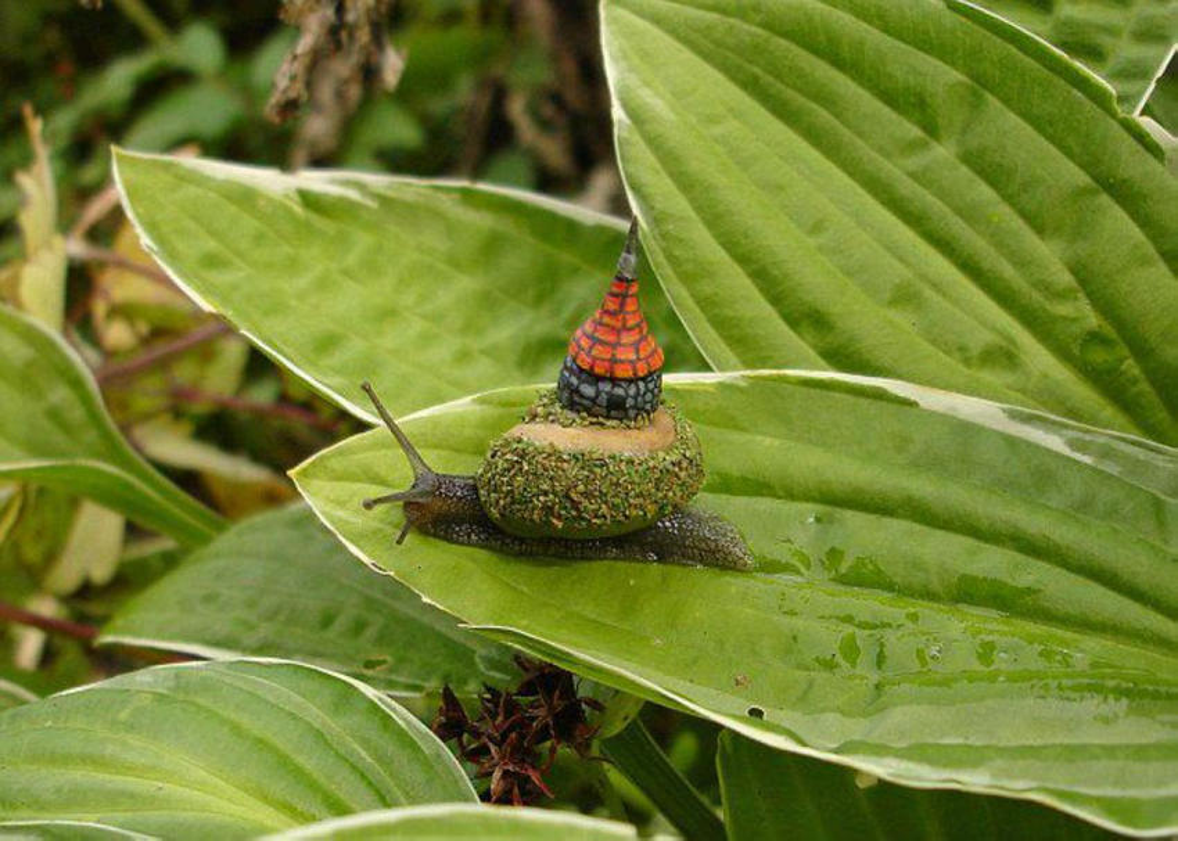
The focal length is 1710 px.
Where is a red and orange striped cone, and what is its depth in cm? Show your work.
Pixel: (614, 352)
Endpoints: (603, 416), (636, 219)
Apparent span = sqrt((636 - 603)^2 + (416 - 219)^2) = 200 px
Real span ≈ 2.6 cm
Depth = focal length * real span / apparent span = 1710 * 2.6 / 200 = 22.2 cm
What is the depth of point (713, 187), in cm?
24.2
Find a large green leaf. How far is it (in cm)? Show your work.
Pixel: (385, 272)
Endpoints: (136, 226), (689, 338)
Apparent span = sqrt((689 - 136)^2 + (338 - 226)^2) = 564 px
Real span ≈ 8.6 cm
Depth = focal length * real span / apparent span = 1710 * 8.6 / 564 = 26.1 cm
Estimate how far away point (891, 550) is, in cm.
21.9
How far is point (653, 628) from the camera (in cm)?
21.8
